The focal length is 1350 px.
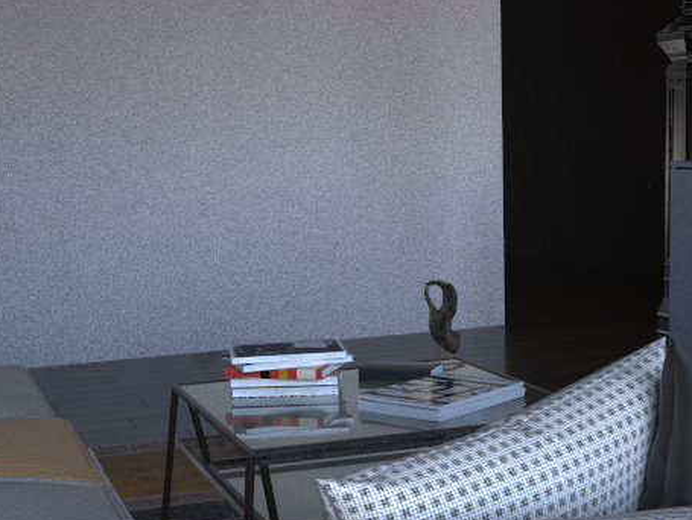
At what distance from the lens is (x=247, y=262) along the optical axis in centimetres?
626

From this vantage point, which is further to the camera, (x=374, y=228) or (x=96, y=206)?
(x=374, y=228)

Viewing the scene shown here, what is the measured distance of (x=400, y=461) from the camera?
4.30 feet

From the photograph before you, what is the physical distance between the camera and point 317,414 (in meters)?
2.87

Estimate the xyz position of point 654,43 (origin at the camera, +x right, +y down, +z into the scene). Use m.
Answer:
(1.79, -1.25, 8.14)

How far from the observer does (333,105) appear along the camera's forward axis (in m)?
6.33

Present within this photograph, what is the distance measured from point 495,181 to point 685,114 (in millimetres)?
1955

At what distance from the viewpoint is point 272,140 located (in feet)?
20.5

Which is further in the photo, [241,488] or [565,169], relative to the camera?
[565,169]

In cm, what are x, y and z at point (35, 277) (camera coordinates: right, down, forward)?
(-138, 8, 596)

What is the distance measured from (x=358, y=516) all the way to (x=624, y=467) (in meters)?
0.32

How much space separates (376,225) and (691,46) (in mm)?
2116

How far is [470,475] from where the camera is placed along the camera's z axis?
1306 millimetres

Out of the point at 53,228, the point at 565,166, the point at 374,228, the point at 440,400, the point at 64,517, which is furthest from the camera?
the point at 565,166

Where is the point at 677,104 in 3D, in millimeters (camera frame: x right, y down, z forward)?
(1128, -525, 4766)

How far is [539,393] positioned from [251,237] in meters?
3.38

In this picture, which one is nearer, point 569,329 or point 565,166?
point 569,329

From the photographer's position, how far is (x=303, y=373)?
304 cm

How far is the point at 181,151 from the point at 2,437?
3.44 m

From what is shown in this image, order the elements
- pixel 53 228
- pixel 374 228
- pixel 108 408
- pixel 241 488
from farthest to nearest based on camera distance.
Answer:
pixel 374 228, pixel 53 228, pixel 108 408, pixel 241 488

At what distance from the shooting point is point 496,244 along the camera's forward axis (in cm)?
665

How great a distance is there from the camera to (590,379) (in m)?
1.48

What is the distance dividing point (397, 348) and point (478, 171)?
3.38ft
